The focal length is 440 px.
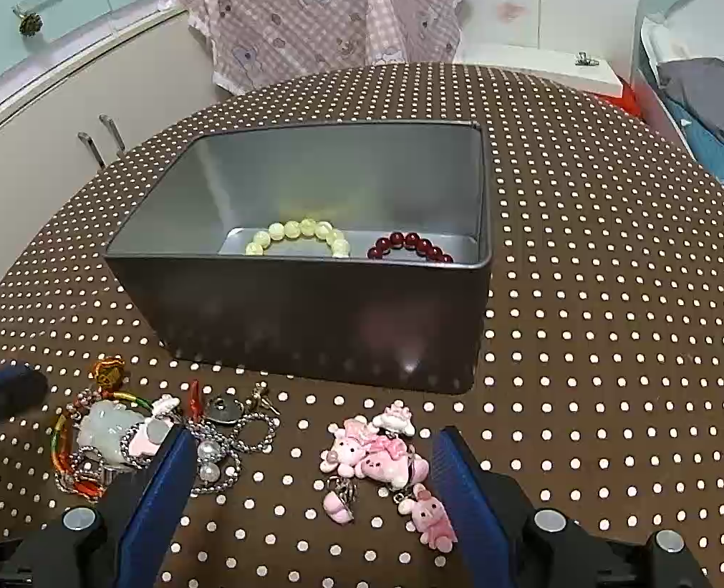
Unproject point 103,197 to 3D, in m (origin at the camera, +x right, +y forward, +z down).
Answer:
(-0.211, 0.317, -0.084)

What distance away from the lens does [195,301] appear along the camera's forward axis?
15.5 centimetres

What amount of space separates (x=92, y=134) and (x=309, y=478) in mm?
842

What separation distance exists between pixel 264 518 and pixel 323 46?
40.43 inches

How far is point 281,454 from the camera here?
0.516 feet

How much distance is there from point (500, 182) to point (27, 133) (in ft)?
2.490

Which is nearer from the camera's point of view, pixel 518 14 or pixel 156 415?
pixel 156 415

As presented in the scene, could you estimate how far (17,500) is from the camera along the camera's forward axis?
0.473 feet

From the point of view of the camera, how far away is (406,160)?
198 mm

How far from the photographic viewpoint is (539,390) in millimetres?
163

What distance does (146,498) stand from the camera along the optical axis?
76 millimetres

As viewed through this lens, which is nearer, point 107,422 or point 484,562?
point 484,562

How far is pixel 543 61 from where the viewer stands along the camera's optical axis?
124.5cm

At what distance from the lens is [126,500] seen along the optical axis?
74mm

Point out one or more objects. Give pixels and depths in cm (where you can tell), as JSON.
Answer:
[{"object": "grey tin box", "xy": [314, 321], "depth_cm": 15.0}, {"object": "white cabinet", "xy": [28, 156], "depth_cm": 58.4}, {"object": "coloured cord bracelet", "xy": [64, 442]}, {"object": "pale green bead bracelet", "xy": [300, 233]}, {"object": "pale charm", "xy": [107, 428], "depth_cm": 15.8}, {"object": "pink charms", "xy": [375, 464], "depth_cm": 14.0}]

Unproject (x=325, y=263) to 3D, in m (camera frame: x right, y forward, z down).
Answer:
(-0.010, 0.128, -0.009)

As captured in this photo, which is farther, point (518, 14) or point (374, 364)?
point (518, 14)

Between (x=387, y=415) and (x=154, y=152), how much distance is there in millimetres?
329
